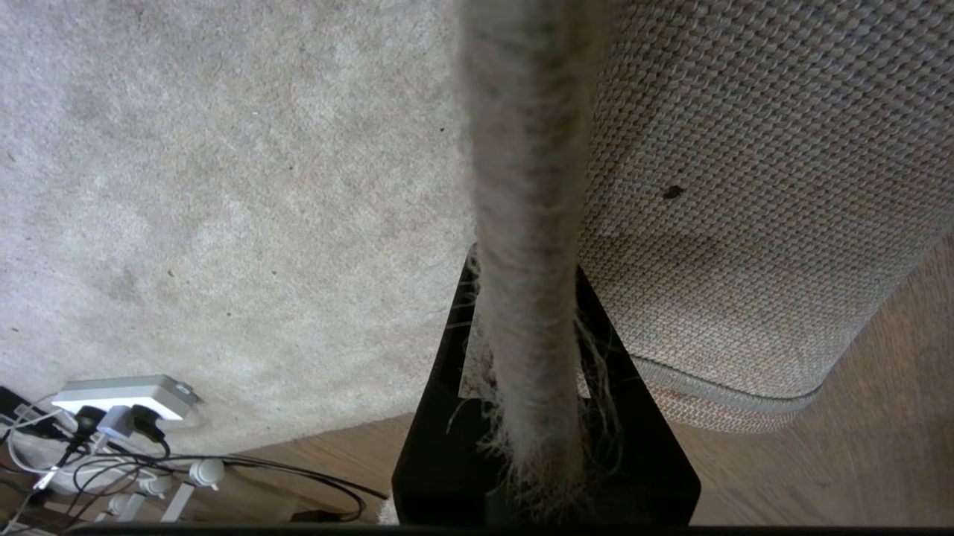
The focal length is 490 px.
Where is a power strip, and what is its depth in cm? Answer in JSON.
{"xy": [126, 398], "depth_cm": 53.6}
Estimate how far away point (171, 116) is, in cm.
27.9
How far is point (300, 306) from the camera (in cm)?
40.4
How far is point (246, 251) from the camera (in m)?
0.36
